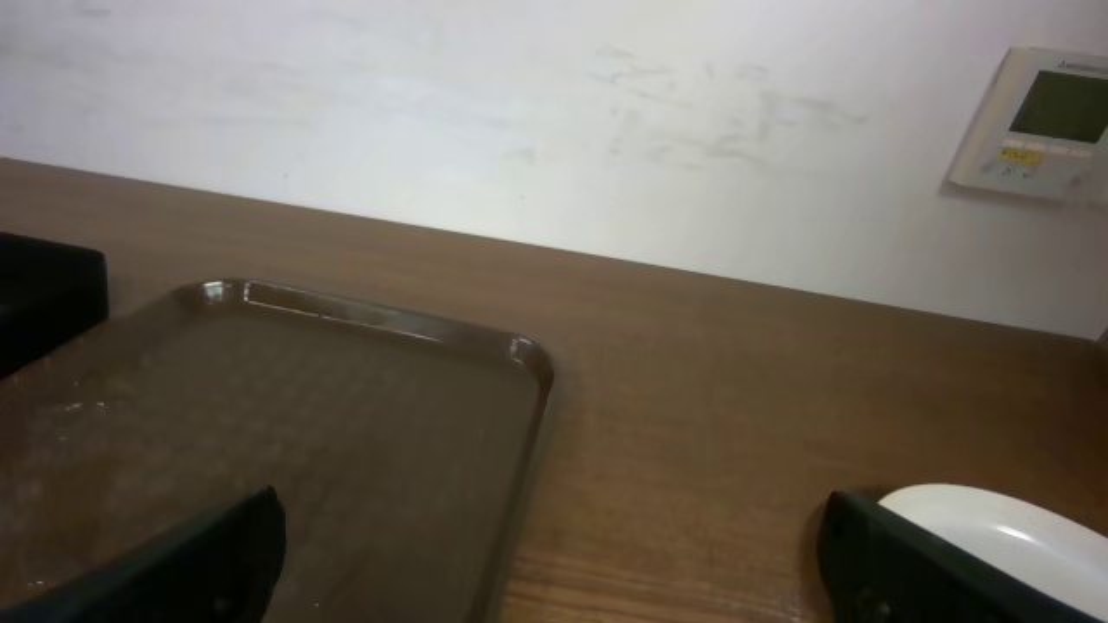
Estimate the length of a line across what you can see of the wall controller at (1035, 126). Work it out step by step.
Actual size ≈ 13.3 cm
Edges: (1027, 194), (1046, 50)
Size in the image = √((1046 - 1027)² + (194 - 50)²) = 145 px
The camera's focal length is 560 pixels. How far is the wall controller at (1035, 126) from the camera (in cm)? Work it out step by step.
Depth = focal length · actual size / size in the image = 560 · 13.3 / 145 = 51.4 cm
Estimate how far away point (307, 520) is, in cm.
28.3
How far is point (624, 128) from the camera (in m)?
0.566
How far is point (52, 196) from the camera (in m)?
0.574
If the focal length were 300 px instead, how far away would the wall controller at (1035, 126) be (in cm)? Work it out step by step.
Depth = focal length · actual size / size in the image = 300 · 13.3 / 145 = 27.5 cm
